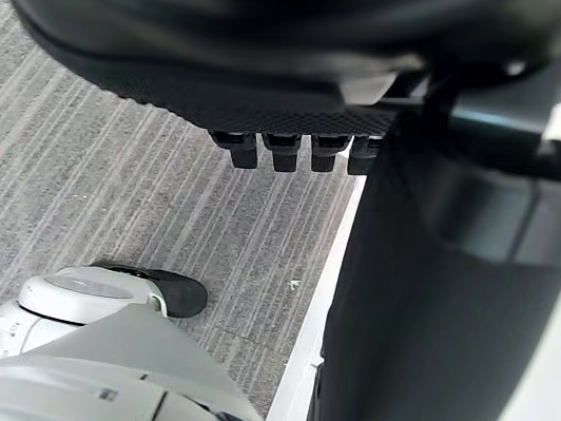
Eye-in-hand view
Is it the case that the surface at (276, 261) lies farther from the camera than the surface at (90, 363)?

yes

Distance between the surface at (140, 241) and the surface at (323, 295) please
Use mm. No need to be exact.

Around 345 mm, point to point.

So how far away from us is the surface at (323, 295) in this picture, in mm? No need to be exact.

Roughly 597 mm from the viewpoint.

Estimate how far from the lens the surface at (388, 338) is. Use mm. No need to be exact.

Its depth is about 57 mm.

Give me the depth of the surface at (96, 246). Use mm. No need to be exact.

The surface at (96, 246) sits about 555 mm away.

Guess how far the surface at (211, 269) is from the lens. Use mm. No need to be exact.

About 594 mm.

